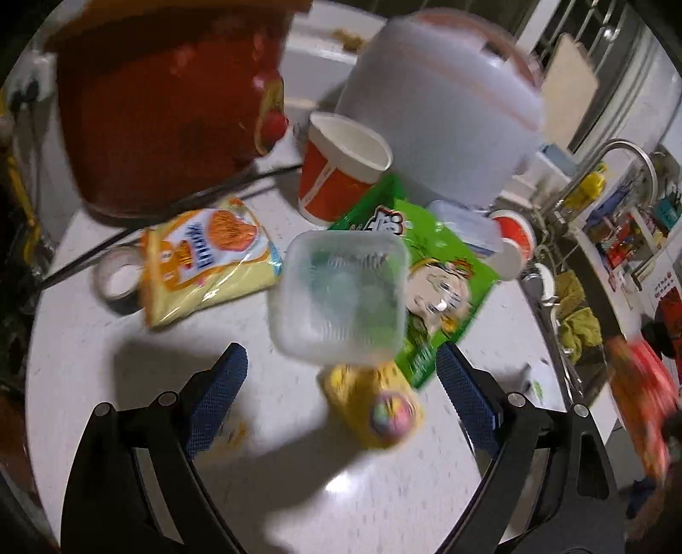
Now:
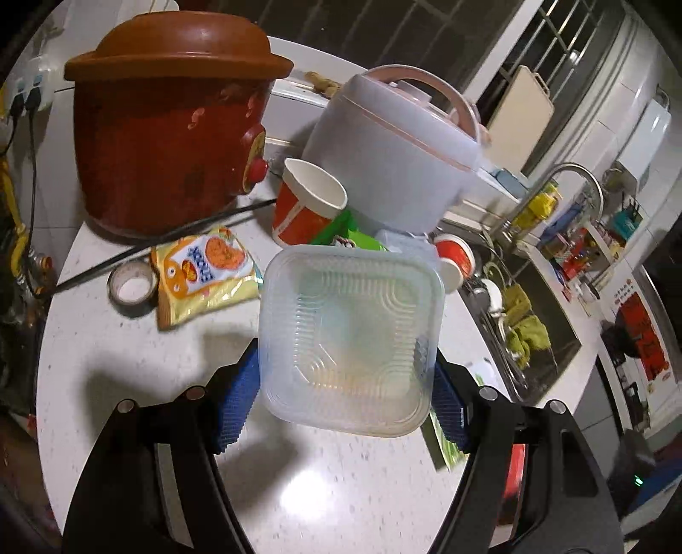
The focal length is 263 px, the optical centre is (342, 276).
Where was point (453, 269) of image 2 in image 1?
[514, 251]
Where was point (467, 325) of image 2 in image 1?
[524, 318]
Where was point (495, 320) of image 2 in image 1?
[548, 310]
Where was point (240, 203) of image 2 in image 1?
[259, 171]
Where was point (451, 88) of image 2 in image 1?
[503, 38]
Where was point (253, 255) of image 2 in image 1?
[272, 231]
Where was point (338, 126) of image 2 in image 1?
[374, 73]
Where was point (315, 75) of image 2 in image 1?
[344, 32]
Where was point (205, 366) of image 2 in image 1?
hidden
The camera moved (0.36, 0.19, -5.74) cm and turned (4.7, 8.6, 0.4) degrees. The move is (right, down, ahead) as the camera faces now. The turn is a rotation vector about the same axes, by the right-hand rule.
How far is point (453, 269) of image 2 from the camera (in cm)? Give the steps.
Same point in image 1: (514, 251)
Lens distortion: too large to triangulate
Depth by eye ≈ 33.0 cm
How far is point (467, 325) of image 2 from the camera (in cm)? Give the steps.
Same point in image 1: (524, 318)
Lens distortion: too large to triangulate
Depth by eye ≈ 35.1 cm
